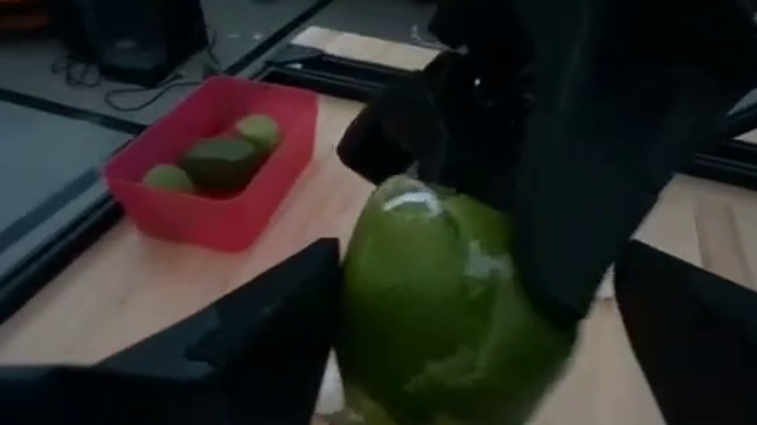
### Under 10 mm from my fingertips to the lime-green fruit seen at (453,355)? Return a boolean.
false

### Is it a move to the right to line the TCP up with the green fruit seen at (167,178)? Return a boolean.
false

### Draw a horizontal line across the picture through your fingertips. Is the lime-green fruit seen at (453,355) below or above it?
below

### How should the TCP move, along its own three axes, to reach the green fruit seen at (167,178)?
240 mm to the left, 95 mm down and 311 mm forward

